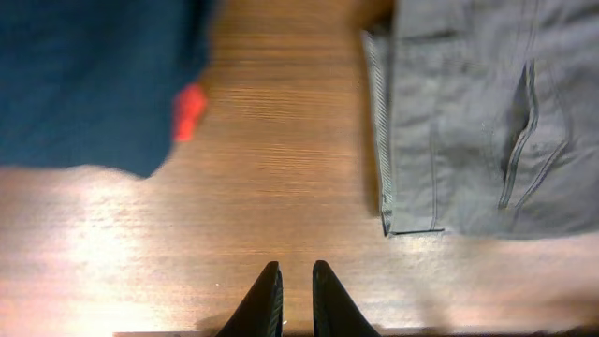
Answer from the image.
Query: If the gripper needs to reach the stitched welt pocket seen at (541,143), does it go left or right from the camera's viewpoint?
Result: right
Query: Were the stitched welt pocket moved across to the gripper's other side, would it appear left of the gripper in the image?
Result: yes
